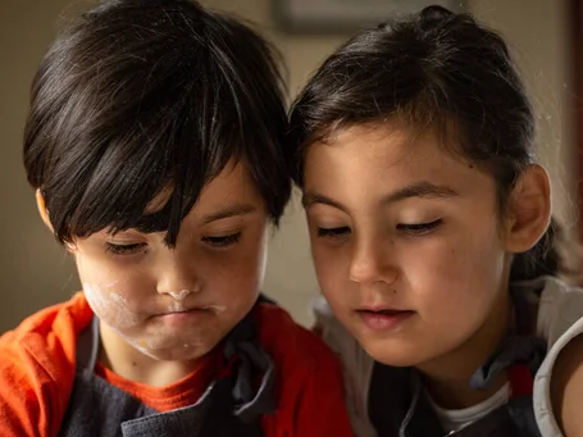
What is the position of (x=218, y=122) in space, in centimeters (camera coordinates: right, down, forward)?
(-7, -9, 84)

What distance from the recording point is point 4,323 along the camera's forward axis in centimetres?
181

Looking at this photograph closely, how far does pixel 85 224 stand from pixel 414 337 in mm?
362

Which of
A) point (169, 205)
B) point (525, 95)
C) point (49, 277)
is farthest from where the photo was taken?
point (49, 277)

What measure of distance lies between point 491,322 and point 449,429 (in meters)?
0.14

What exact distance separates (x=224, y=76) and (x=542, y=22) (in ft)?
6.21

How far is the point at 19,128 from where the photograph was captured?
7.52 ft

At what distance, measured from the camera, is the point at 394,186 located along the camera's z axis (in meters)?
0.87

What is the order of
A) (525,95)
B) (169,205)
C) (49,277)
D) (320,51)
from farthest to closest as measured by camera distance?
(320,51) > (49,277) > (525,95) > (169,205)

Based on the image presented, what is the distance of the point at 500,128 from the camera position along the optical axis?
93 cm

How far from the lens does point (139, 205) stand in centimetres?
81

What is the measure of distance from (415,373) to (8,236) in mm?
1473

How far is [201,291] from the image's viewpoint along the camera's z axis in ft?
2.84

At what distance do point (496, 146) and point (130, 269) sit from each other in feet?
1.33

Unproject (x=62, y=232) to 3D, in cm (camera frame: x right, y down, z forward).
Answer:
(-23, 1, 87)

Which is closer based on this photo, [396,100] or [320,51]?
[396,100]

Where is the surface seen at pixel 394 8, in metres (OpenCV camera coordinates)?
(0.29, -0.60, 2.46)

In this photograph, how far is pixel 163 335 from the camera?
0.89 meters

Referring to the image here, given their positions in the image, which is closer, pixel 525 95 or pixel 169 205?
pixel 169 205

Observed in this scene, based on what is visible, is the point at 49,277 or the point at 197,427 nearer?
the point at 197,427

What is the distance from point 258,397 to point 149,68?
366mm

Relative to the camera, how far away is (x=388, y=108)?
2.91 feet

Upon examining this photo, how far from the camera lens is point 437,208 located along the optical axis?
2.91ft
